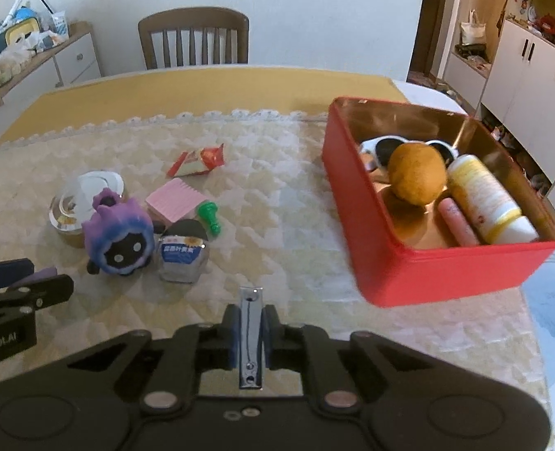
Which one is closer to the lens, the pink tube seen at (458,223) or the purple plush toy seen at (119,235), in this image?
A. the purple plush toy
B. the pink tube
A. the purple plush toy
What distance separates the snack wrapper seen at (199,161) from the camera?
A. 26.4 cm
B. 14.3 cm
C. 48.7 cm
A. 26.4 cm
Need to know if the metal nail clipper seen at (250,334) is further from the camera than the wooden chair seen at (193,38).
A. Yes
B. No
B. No
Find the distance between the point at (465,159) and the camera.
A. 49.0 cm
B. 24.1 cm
B. 24.1 cm
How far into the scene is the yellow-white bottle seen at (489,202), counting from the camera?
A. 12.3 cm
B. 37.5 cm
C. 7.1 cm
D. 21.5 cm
D. 21.5 cm
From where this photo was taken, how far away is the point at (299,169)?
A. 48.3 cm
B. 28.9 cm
B. 28.9 cm
